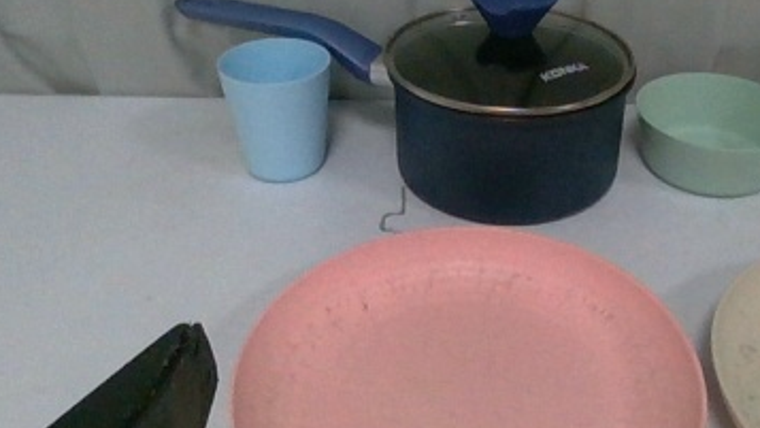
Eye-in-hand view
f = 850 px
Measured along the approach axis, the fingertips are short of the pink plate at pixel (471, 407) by 0.23 m.
